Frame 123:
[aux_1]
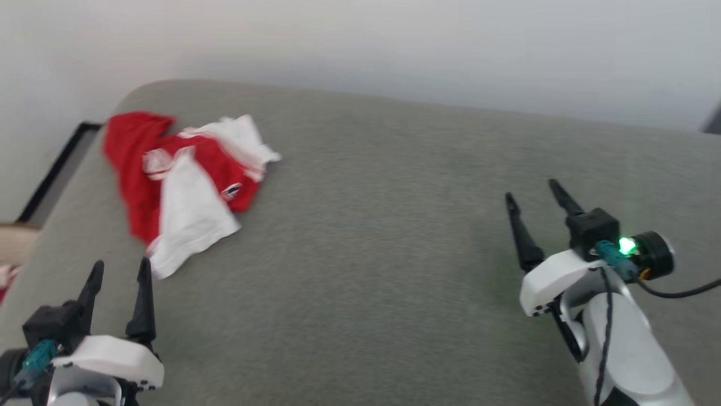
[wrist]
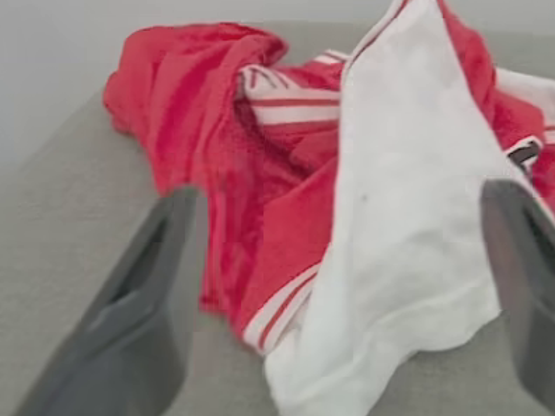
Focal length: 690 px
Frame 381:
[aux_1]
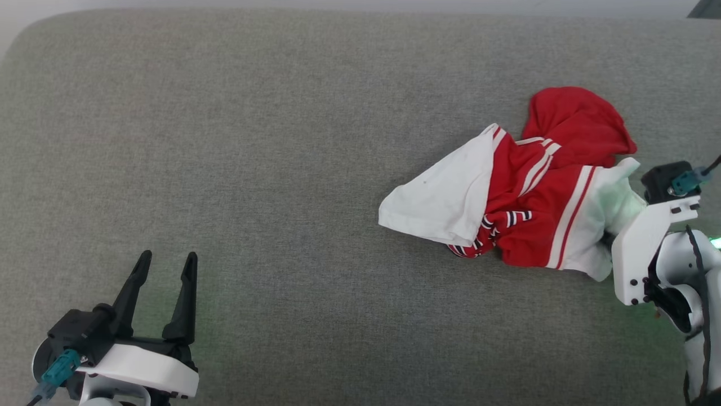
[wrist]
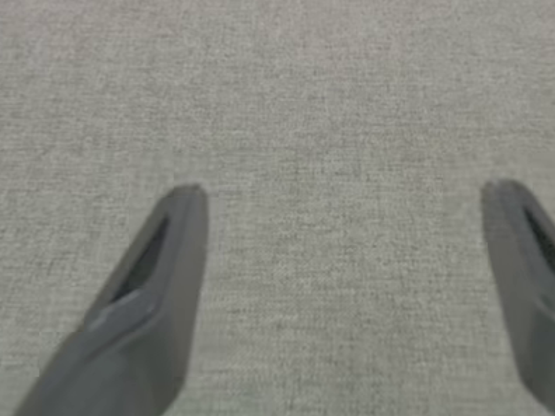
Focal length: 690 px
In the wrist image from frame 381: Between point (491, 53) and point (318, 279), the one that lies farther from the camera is point (491, 53).
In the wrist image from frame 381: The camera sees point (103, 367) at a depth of eight centimetres.
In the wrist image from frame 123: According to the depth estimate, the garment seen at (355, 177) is twenty-four centimetres from the camera.
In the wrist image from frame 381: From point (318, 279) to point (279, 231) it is two centimetres.
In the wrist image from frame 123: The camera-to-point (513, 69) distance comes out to forty-two centimetres.
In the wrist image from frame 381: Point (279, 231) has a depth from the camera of twenty centimetres.
